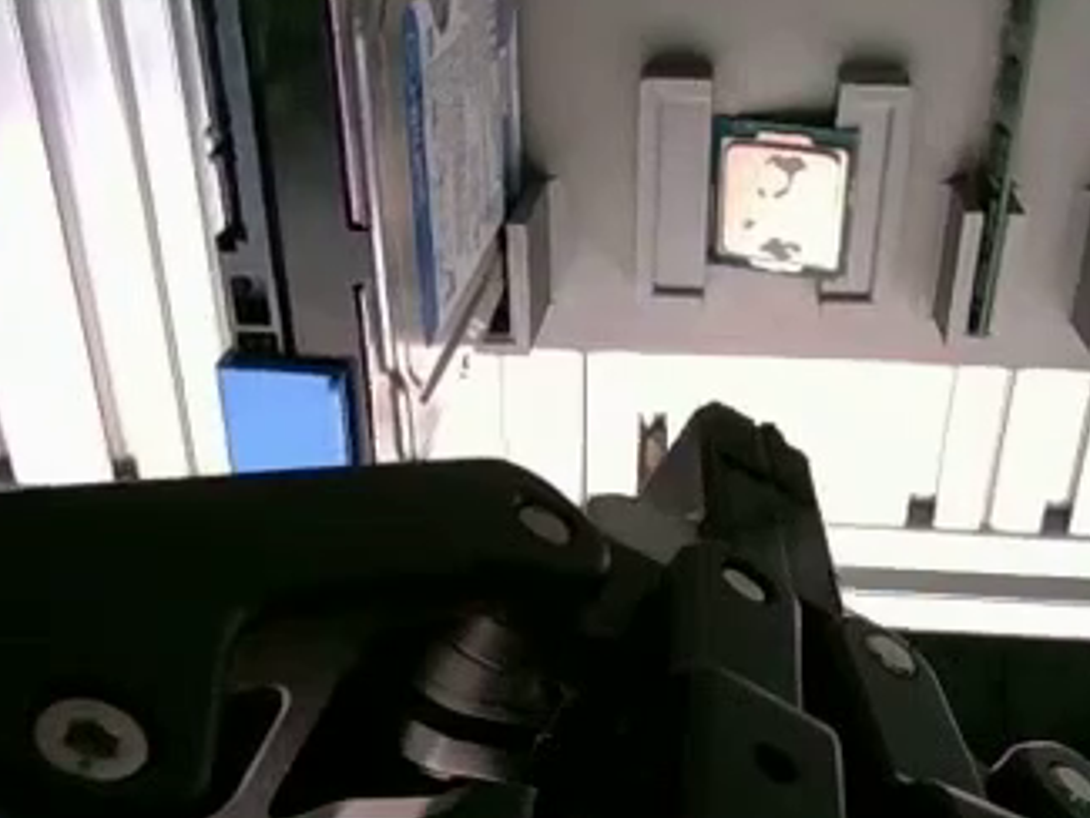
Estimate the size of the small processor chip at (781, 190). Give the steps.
Real size ≈ 3.4 cm
Endpoints: (774, 269), (787, 129)
Apparent size = √((787 - 774)² + (269 - 129)²) = 141 px
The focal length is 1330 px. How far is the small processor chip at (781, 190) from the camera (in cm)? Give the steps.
Depth = focal length × real size / apparent size = 1330 × 3.4 / 141 = 32.1 cm
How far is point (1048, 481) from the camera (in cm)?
38.6
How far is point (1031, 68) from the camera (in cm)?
31.5
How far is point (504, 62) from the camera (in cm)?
29.9
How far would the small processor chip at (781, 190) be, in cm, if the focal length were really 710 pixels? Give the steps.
Depth = focal length × real size / apparent size = 710 × 3.4 / 141 = 17.1 cm
